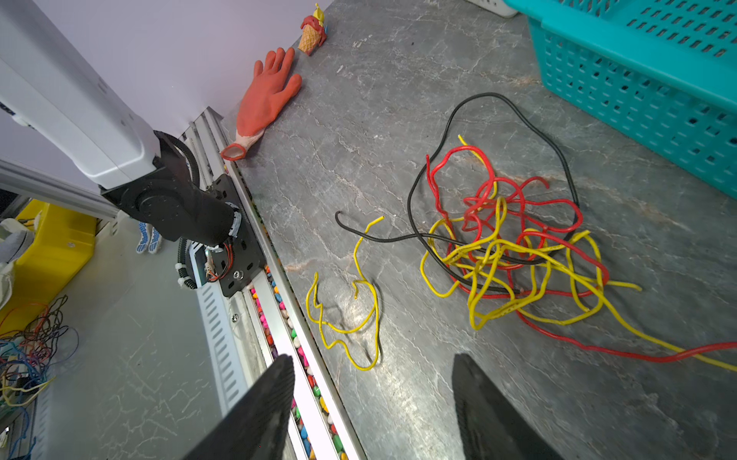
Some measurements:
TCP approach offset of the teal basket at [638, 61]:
9.7 centimeters
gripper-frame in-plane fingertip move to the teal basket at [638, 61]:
14.5 centimeters right; 9.7 centimeters up
